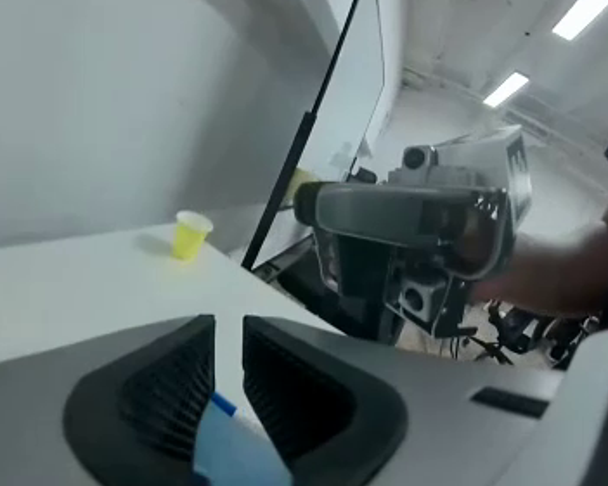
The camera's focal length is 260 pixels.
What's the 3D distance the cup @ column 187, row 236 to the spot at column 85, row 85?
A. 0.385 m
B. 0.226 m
A
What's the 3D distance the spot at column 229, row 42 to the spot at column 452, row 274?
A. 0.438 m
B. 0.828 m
B
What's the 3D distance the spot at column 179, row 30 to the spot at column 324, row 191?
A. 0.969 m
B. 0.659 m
B
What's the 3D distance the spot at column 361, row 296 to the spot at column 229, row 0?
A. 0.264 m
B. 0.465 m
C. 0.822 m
C
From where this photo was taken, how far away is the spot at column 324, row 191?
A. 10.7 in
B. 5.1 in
B
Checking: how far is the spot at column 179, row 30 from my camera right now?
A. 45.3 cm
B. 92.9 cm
A
